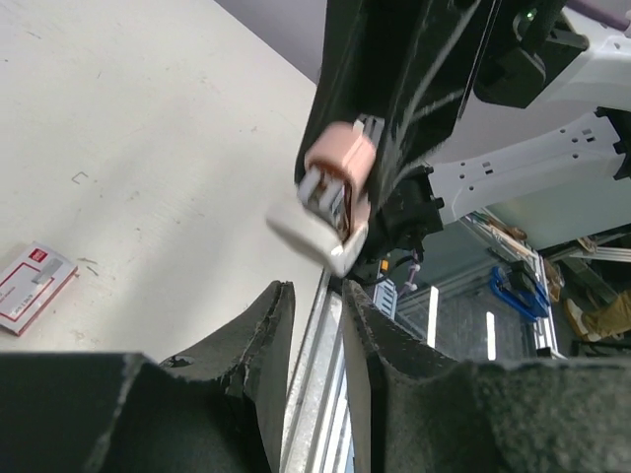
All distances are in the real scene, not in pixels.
### How far does point <354, 156> sit from point <450, 227>?
~705 millimetres

### Give me the direct distance from point <322, 170> to point <563, 289>.
~3332 millimetres

### Compute the depth of point <291, 129> in camera coordinates.
~598 millimetres

### Estimate the camera's range to point <450, 227>.
~784 millimetres

### Given 900 millimetres, is point <119, 90> nearer the camera than that?
Yes

### For this image, determine the depth of point <342, 224>.
~135 millimetres

### How far apart, point to point, are point <342, 224> and point <119, 90>?
~425 millimetres

